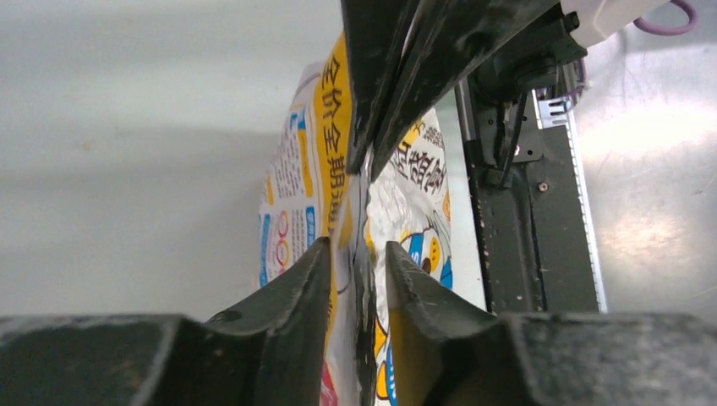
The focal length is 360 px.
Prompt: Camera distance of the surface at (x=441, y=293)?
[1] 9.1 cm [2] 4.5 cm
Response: 1

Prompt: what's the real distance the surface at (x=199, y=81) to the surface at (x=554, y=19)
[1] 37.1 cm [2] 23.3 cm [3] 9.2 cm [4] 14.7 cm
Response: 1

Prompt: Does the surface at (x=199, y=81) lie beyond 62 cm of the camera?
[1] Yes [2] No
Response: 2

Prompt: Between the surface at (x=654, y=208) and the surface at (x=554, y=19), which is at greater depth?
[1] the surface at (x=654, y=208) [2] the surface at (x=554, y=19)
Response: 1

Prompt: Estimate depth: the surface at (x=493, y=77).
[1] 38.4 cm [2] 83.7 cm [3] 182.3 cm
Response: 1

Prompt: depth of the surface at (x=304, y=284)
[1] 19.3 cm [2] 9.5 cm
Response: 2

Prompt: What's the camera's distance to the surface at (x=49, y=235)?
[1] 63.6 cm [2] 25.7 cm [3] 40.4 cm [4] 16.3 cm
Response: 3

